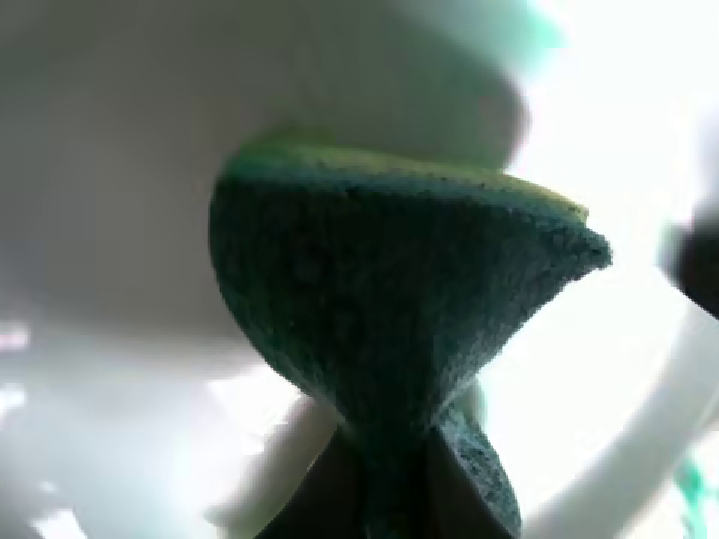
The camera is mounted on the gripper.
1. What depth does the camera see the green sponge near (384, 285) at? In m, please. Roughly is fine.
I'd estimate 0.08 meters.
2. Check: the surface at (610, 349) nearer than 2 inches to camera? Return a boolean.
false
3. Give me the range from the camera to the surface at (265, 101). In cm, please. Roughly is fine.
Looks like 9 centimeters.
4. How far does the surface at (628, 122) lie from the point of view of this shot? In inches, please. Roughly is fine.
It's roughly 4 inches from the lens.
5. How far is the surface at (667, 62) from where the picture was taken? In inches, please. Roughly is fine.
Looks like 4 inches.
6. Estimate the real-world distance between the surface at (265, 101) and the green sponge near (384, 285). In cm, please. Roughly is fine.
The distance is about 4 centimeters.
